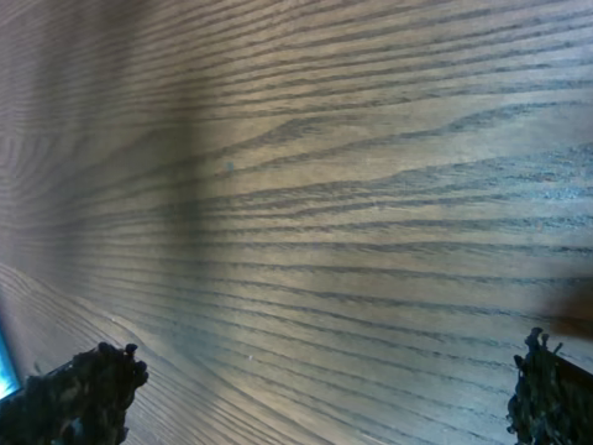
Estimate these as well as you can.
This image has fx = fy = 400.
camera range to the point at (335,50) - 5 inches
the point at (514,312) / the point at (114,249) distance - 9 inches
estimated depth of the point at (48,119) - 12 inches
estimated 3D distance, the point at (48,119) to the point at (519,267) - 13 inches
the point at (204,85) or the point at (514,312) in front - the point at (514,312)
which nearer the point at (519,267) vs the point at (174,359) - the point at (519,267)
